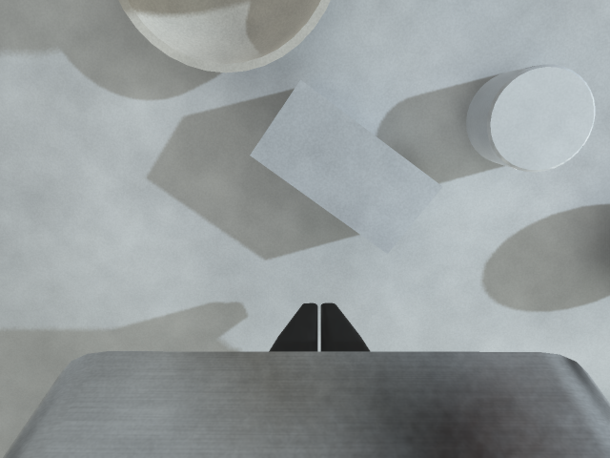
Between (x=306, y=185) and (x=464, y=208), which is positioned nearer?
(x=306, y=185)

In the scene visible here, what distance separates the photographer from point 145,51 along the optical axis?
0.177 meters

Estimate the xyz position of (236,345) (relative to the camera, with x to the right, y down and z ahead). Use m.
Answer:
(-0.033, 0.057, 0.211)

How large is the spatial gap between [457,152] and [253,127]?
87mm

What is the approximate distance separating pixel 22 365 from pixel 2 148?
11.0cm

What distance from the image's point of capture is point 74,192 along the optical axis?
0.195 metres

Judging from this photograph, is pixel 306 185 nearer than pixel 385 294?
Yes

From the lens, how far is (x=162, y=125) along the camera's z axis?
0.606ft

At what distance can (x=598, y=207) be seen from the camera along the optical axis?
0.184m

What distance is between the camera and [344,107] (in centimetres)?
17.9

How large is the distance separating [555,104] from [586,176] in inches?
1.93

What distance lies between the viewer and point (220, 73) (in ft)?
0.584

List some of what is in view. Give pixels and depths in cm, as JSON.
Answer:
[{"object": "cylinder", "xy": [531, 117], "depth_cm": 15.1}, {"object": "block", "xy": [344, 168], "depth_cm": 15.2}]

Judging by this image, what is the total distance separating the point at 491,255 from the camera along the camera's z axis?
0.629 ft

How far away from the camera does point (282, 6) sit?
0.542 ft

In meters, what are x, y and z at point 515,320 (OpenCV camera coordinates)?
(0.097, 0.042, 0.199)

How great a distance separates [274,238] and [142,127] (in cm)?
7.4

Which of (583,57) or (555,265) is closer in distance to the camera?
(583,57)
